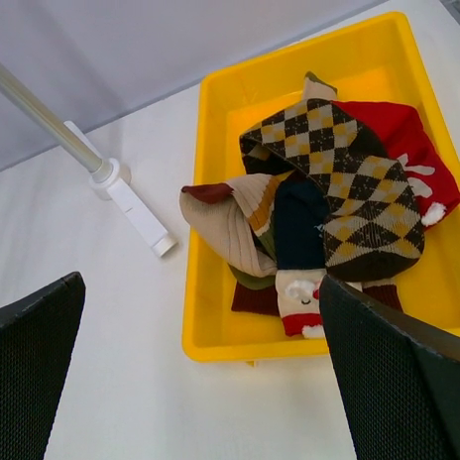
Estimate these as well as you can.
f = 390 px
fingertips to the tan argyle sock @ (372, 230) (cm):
22
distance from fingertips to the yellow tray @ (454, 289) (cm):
27
